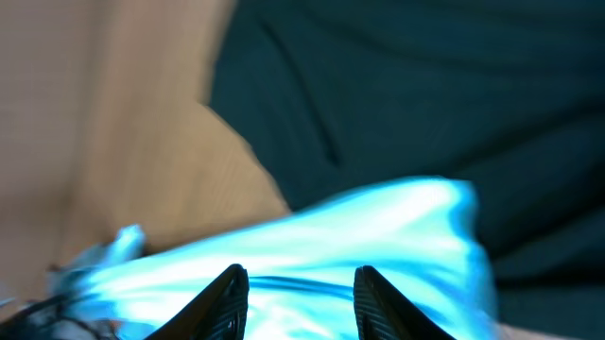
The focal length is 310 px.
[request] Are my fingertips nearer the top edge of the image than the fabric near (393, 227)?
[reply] no
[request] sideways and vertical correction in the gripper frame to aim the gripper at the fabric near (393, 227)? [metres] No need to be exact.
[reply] 0.09 metres to the right; 0.10 metres down
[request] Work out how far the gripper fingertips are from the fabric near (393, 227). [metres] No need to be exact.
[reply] roughly 0.21 metres
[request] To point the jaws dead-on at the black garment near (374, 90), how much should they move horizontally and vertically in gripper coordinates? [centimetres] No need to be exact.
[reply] 7 centimetres to the right; 2 centimetres up
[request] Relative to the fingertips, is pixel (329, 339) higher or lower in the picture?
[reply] lower
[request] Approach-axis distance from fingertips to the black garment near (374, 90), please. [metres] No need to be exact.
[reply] roughly 0.21 metres
